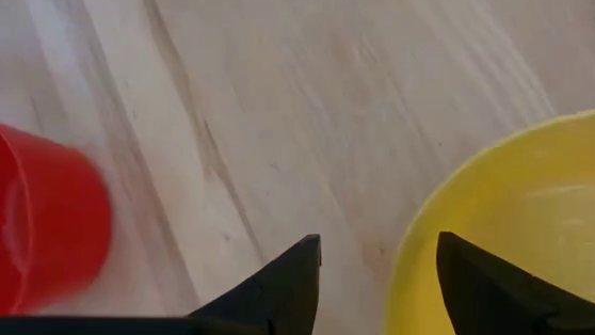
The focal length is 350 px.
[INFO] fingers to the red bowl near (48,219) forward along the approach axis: 0.052 meters.
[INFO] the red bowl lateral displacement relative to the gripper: Left by 0.152 meters.
